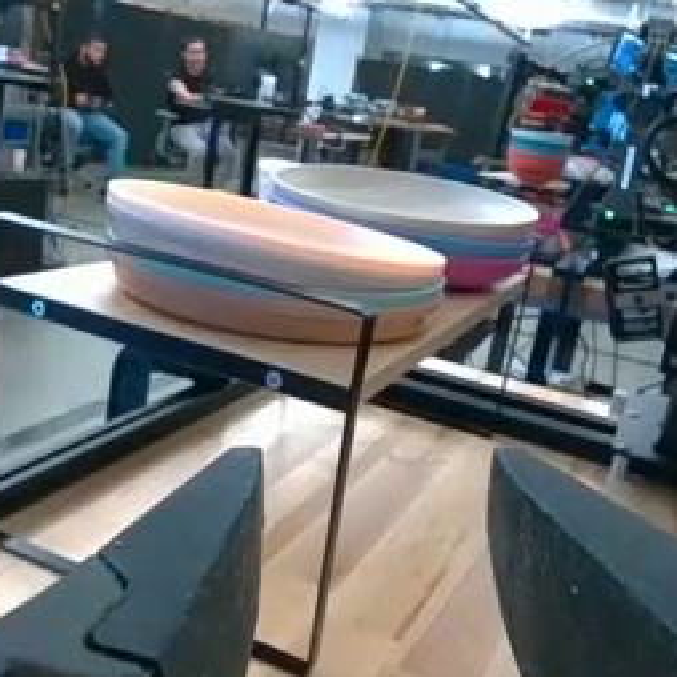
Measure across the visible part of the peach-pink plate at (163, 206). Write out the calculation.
Actual span ≈ 16.9 cm
Opposite edges: (108, 195), (443, 270)
Span in the image = √((443 − 108)² + (270 − 195)²) = 343 px
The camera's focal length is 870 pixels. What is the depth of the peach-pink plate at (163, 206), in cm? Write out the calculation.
Distance from the camera = focal length × actual span ÷ span in the image = 870 × 16.9 ÷ 343 = 42.9 cm
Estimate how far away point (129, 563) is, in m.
0.073
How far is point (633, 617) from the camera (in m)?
0.069
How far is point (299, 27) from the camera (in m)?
4.579
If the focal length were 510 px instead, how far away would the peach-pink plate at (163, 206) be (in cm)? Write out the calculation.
Distance from the camera = focal length × actual span ÷ span in the image = 510 × 16.9 ÷ 343 = 25.1 cm
